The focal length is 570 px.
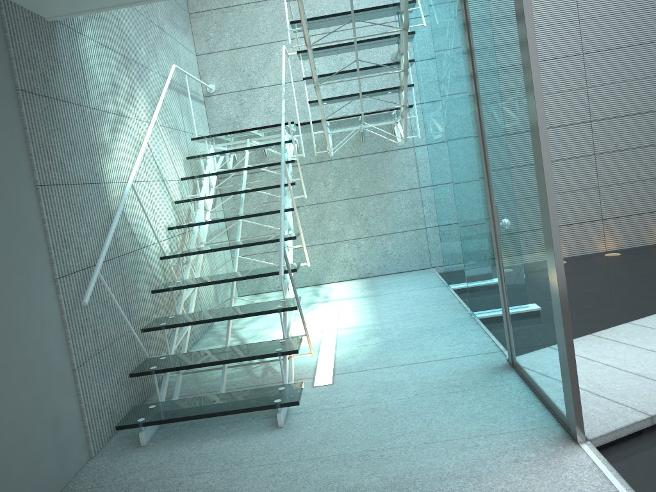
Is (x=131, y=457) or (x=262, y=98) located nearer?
(x=131, y=457)

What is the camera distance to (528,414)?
2258 mm

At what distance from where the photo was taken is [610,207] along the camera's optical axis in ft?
17.6

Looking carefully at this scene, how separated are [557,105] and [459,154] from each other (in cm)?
248

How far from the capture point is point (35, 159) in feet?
7.92

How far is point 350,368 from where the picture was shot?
10.3 feet

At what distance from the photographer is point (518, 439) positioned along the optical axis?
82.0 inches

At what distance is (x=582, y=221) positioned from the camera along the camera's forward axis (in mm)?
5389

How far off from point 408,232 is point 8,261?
4.02 m

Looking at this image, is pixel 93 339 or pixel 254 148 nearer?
pixel 93 339

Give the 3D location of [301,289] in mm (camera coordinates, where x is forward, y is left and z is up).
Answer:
(5647, 264, -626)

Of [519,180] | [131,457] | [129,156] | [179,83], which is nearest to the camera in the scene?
[519,180]

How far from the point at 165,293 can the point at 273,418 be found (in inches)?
56.4

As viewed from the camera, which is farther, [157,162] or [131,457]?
[157,162]

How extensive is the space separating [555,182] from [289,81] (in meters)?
2.71

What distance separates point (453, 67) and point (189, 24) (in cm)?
328

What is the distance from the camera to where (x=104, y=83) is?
3.24 m

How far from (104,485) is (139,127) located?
2.25 metres

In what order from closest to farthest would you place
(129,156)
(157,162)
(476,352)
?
(476,352) < (129,156) < (157,162)

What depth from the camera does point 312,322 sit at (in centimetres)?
426

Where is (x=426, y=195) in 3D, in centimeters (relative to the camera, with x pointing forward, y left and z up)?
(509, -89, 28)

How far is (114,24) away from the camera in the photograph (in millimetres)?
3547

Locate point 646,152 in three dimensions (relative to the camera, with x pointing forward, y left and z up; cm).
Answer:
(530, -297, 69)
